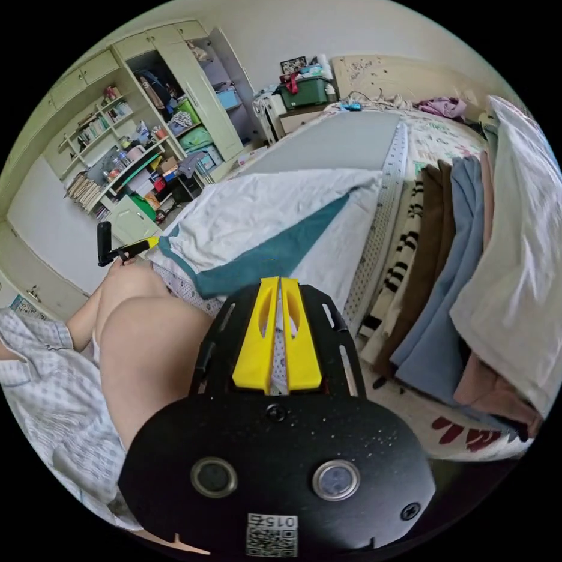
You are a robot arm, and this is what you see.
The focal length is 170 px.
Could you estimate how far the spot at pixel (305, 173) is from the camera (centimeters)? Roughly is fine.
52
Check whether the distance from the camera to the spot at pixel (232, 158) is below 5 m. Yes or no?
yes
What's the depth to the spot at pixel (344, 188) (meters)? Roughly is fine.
0.45
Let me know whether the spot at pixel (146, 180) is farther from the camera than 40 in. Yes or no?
yes
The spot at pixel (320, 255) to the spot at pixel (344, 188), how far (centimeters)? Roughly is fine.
27
